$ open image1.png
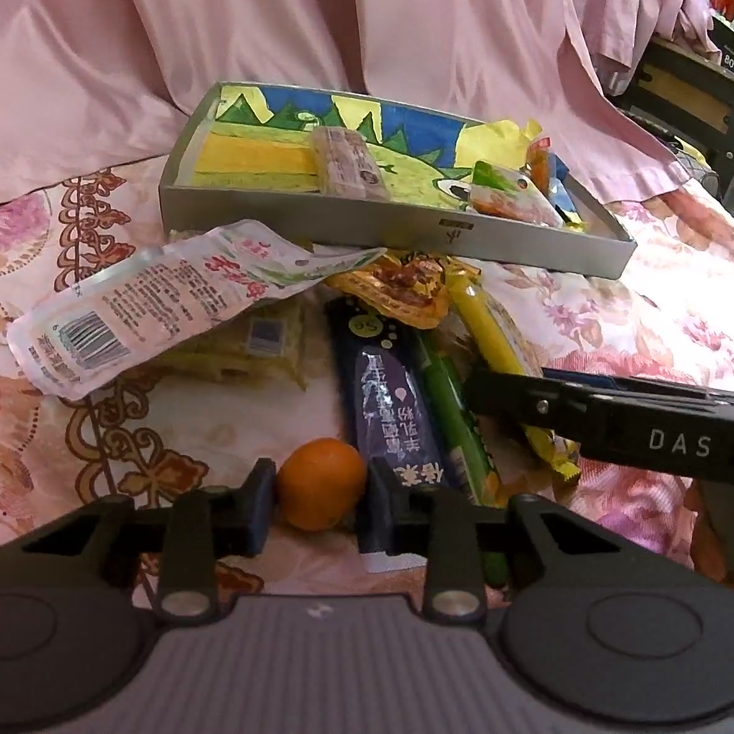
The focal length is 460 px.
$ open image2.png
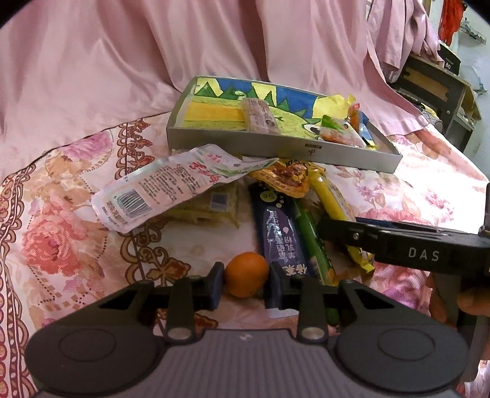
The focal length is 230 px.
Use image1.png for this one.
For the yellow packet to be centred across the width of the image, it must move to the left.
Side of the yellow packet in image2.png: right.
